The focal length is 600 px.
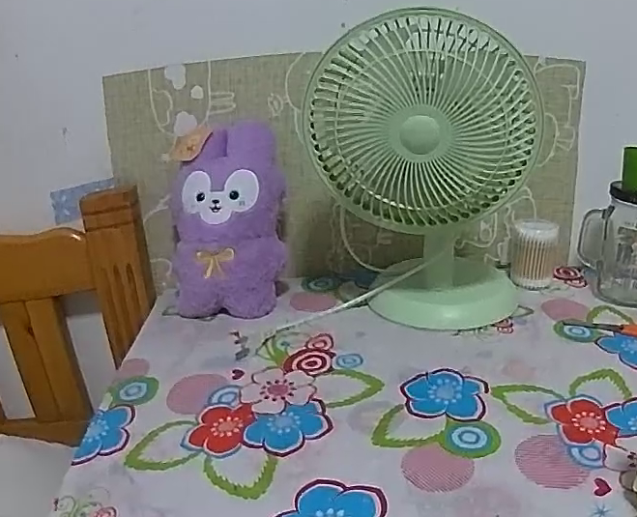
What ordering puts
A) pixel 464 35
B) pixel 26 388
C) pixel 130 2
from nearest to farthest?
pixel 464 35, pixel 130 2, pixel 26 388

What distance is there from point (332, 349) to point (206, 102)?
342 millimetres

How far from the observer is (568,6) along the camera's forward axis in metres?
0.653

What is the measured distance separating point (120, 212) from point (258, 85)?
221mm

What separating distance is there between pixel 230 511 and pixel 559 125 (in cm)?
60.1

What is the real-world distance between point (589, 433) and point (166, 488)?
332mm

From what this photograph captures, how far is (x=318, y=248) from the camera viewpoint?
76.1 cm

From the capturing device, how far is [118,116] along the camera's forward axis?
0.706 meters

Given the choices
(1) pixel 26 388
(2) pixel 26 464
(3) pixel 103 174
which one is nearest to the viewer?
(2) pixel 26 464

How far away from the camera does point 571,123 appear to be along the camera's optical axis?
2.315ft

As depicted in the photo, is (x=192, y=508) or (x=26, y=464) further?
(x=26, y=464)

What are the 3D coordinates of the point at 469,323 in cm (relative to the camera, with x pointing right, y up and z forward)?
(15.7, -6.6, 60.5)

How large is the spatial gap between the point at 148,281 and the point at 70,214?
14.5 cm

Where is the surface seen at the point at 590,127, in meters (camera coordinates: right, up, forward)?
(0.341, 0.184, 0.706)

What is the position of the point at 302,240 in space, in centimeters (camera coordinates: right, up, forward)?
(-2.1, 2.4, 75.8)

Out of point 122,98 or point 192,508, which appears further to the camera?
point 122,98

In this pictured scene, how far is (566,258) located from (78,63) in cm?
69.0

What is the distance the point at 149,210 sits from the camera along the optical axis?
74.6 cm

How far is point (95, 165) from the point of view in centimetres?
72.6

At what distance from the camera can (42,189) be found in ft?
2.403

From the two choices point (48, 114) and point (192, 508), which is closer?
point (192, 508)

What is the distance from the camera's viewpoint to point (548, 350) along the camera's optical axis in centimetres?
55.2

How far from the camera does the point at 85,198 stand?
69.1 centimetres
